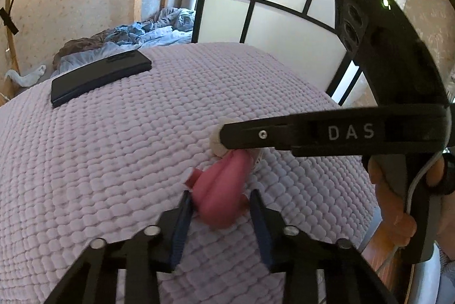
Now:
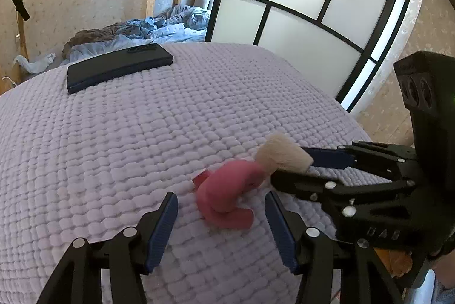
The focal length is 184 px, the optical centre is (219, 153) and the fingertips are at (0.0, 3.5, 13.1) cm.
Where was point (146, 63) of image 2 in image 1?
[125, 70]
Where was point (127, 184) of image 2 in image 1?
[105, 194]
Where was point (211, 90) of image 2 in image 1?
[189, 92]
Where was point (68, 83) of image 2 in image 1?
[52, 98]
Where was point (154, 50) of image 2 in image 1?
[133, 56]
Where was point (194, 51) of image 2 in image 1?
[174, 54]
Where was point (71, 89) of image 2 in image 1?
[54, 103]
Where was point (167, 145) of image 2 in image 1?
[143, 152]
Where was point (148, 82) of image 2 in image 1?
[126, 90]
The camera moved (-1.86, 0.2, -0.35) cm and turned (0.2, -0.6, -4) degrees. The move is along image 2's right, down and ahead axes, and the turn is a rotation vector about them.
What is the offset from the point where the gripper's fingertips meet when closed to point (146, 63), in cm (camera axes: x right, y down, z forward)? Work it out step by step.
In image 1: (125, 70)
Lens distortion: too large to triangulate
Depth by eye ≈ 20.6 cm
Right of the camera ≈ -9.5 cm
Down from the camera ≈ -11.7 cm
Offset = (right, down, depth) - fingertips = (-9.5, -11.7, 20.6) - (0.0, 3.5, 13.1) = (-9.5, -15.2, 7.5) cm
If I closed now, would that point be between the fingertips? no
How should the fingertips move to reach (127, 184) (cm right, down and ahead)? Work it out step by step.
In image 1: (105, 194)
Lens distortion: too large to triangulate
Depth by eye ≈ 11.6 cm
Right of the camera ≈ -6.4 cm
Down from the camera ≈ 2.2 cm
Offset = (right, down, depth) - fingertips = (-6.4, 2.2, 11.6) - (0.0, 3.5, 13.1) = (-6.4, -1.3, -1.5) cm
If I closed now, would that point be between the fingertips? no
